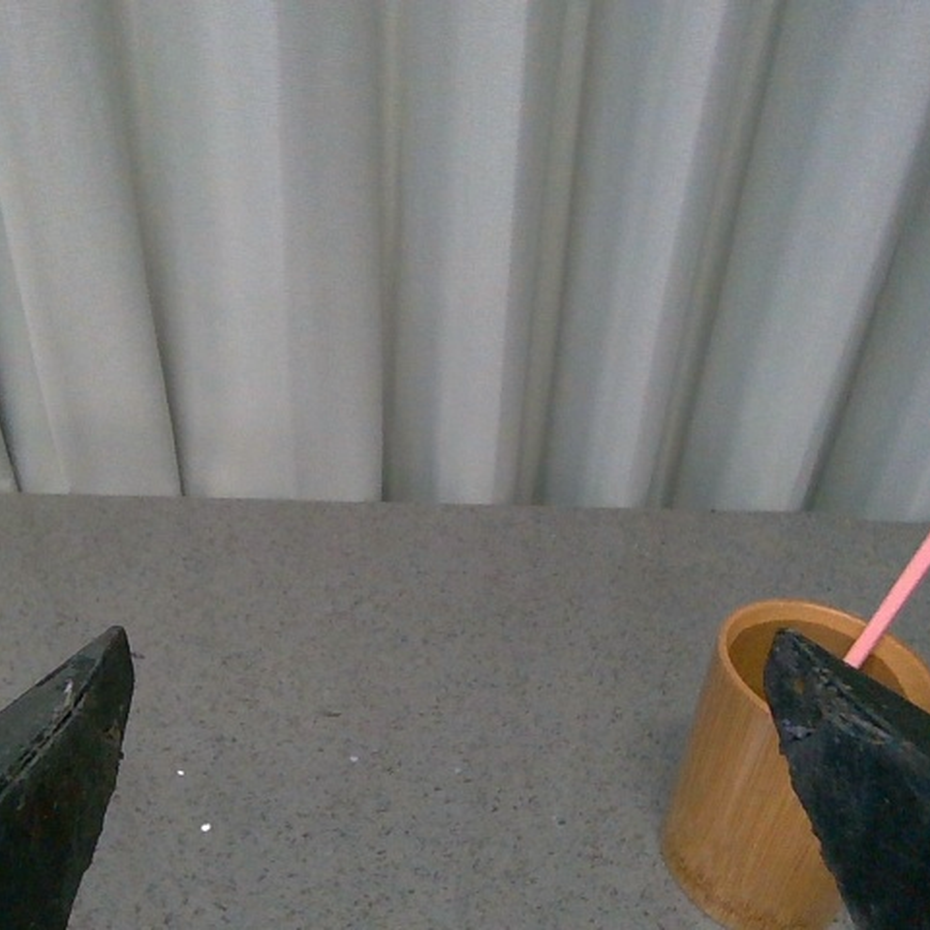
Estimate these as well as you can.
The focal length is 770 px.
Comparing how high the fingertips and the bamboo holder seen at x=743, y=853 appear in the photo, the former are higher.
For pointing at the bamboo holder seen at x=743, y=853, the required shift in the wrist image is down.
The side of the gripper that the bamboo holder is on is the right.
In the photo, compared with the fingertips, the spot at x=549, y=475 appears higher.
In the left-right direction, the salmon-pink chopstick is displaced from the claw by 20.5 centimeters to the right.
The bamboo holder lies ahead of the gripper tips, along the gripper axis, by 12.3 centimeters.
